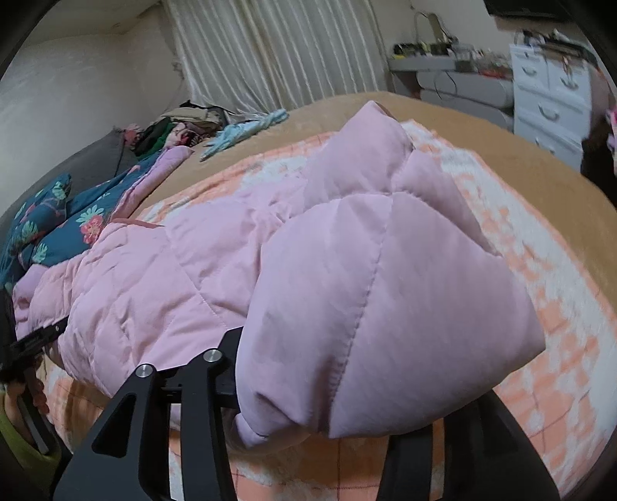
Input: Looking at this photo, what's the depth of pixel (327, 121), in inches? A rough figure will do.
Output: 32in
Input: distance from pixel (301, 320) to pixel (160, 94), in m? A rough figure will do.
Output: 3.38m
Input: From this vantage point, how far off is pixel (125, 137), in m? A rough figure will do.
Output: 1.54m
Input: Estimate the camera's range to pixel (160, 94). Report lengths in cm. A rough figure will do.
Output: 205cm
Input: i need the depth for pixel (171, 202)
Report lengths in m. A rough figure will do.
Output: 0.67m
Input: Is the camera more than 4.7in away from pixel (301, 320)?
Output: no
